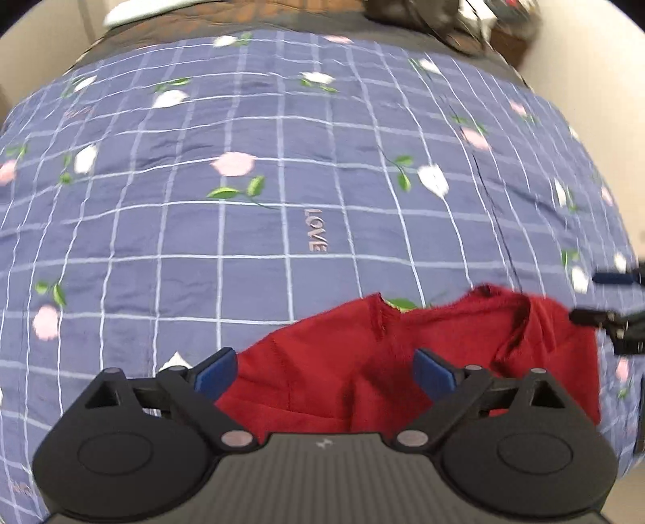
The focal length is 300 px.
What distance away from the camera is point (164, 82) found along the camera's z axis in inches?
14.69

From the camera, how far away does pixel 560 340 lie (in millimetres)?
279

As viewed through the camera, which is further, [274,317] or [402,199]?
[402,199]

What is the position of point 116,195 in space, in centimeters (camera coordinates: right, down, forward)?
(-26.5, -10.8, 30.1)

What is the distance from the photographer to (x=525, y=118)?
1.598ft

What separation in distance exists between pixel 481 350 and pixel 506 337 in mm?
39

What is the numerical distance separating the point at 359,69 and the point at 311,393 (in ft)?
1.692

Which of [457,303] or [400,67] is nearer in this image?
[457,303]

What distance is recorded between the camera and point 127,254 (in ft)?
0.916

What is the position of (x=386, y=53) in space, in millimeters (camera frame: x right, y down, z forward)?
(126, -468, 479)

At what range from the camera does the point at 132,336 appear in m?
0.249

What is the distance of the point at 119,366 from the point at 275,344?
0.164 m

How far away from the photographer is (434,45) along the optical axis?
612mm

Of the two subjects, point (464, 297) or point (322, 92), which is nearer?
point (464, 297)

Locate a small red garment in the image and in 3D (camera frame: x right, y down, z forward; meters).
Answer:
(363, 362), at (0.033, 0.071, 0.250)

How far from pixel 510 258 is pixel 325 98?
0.350m

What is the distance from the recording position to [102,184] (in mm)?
303

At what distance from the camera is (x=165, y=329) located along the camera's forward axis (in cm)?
25.8
